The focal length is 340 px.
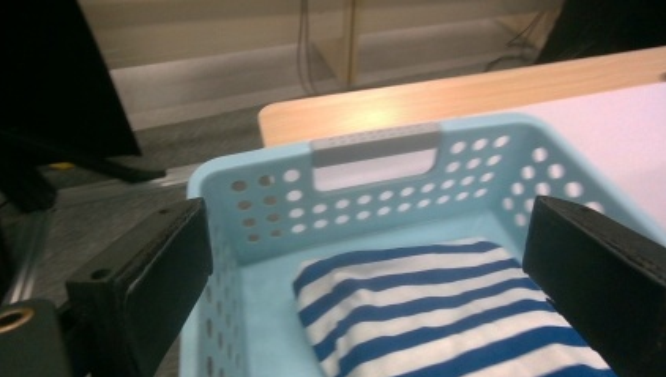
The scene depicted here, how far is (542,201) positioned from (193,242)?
0.083 metres

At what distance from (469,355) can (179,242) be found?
144 mm

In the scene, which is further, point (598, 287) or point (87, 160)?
point (87, 160)

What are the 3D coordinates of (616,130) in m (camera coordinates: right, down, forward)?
(0.286, -0.059, 0.342)

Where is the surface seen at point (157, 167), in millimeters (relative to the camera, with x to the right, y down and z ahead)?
(-617, -72, 1199)

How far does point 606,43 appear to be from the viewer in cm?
122.8

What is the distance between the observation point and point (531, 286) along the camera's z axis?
192 mm

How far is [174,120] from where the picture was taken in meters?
1.368

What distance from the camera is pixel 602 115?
0.357m

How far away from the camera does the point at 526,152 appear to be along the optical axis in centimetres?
22.0

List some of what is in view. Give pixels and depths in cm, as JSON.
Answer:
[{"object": "basket", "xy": [377, 147], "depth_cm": 20.2}, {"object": "cloth", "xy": [423, 311], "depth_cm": 18.0}]

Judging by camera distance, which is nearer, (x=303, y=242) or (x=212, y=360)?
(x=212, y=360)

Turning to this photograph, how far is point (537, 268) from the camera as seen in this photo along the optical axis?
0.082m

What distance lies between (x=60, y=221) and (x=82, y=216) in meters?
0.062

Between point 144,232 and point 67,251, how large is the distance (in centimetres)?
119.6

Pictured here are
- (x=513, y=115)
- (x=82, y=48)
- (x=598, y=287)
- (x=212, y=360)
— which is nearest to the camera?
(x=598, y=287)

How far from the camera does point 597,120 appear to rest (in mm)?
352

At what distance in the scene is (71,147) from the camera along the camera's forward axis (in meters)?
1.004
